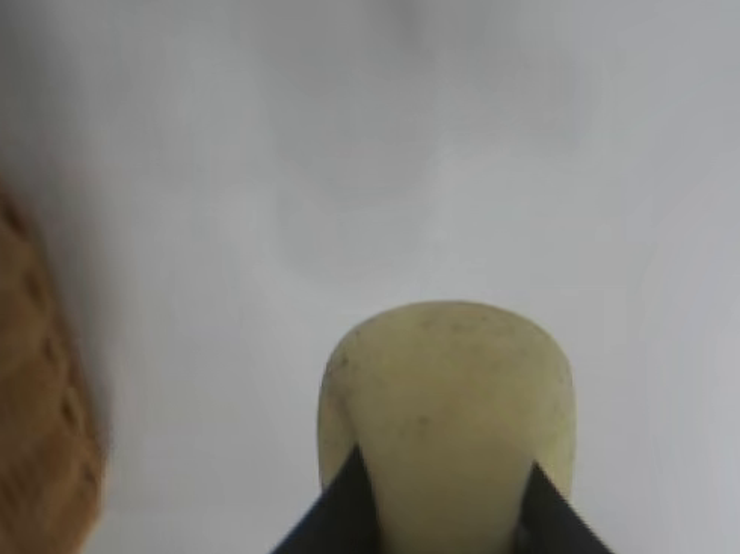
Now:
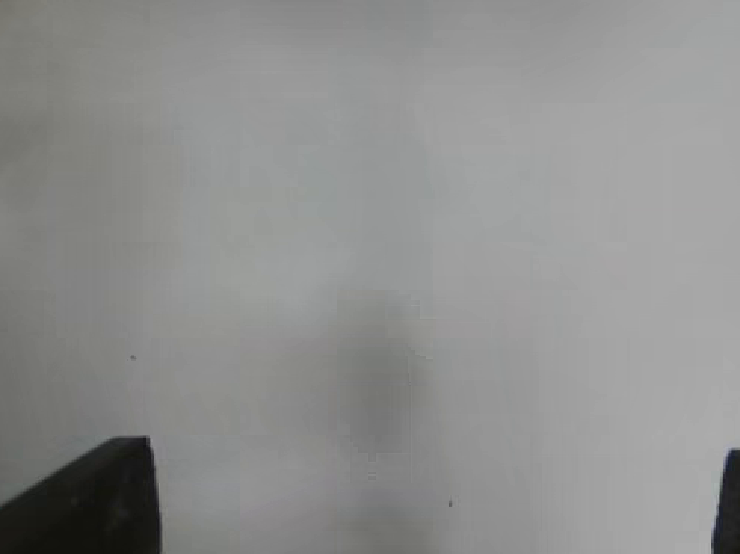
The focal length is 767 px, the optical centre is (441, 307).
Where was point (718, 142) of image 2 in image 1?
out of view
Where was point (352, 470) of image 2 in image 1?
out of view
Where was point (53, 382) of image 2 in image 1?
out of view
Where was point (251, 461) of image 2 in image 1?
out of view
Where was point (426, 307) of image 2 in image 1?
out of view
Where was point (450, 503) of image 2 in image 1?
out of view
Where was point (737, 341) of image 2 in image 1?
out of view
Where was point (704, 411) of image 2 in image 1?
out of view
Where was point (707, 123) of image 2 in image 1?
out of view
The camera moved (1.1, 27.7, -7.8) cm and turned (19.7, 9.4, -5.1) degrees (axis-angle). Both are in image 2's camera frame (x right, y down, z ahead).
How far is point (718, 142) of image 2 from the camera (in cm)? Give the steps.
Match in image 1: out of view, so can't triangulate
Estimated depth ≈ 28.3 cm
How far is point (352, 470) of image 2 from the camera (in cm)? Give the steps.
Match in image 1: out of view, so can't triangulate
Estimated depth ≈ 27.0 cm
